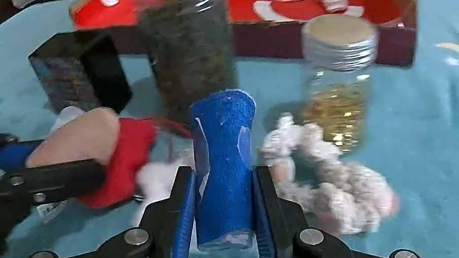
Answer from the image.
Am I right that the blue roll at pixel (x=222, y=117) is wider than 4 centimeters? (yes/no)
no
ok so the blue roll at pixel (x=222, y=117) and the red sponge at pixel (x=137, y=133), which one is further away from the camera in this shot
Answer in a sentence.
It's the red sponge.
